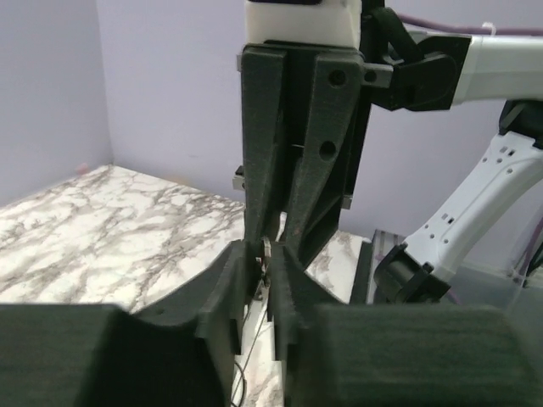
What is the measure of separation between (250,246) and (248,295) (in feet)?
0.074

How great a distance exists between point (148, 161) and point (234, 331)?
88.8cm

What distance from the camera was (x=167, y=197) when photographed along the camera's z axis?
0.798m

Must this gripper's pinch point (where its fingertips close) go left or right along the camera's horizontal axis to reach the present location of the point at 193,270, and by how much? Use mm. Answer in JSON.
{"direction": "left", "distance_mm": 135}

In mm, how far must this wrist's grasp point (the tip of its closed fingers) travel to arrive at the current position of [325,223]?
63

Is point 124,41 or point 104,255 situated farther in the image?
point 124,41

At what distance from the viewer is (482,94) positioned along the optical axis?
0.297 metres

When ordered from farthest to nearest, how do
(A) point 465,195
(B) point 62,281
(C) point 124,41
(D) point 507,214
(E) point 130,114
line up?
(E) point 130,114, (C) point 124,41, (D) point 507,214, (B) point 62,281, (A) point 465,195

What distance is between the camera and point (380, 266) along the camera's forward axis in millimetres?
470

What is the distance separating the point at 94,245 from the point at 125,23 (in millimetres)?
515

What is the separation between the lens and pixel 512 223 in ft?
2.194

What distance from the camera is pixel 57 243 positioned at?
598 mm

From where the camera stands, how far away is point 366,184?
0.745m

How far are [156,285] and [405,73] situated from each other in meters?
0.474

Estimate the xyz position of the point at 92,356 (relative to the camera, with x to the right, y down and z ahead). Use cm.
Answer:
(-1.7, 1.4, 3.1)

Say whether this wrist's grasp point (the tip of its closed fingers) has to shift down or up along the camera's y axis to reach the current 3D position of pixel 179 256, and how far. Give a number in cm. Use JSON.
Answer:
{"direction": "down", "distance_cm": 7.1}

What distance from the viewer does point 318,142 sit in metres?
0.158

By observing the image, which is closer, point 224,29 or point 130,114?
point 224,29

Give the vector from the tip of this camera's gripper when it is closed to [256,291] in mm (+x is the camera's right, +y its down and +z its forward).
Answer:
(-1, 20, 4)

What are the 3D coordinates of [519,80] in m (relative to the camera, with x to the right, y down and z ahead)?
(0.229, -0.118, 0.307)

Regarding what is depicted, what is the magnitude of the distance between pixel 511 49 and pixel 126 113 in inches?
32.65

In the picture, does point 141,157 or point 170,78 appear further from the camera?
point 141,157

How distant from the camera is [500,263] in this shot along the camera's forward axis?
27.96 inches

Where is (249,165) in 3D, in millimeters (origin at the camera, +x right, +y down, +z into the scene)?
(-13, -21, 165)

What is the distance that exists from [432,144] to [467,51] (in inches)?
17.13

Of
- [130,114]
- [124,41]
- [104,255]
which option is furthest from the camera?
[130,114]

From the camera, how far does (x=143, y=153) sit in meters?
0.897
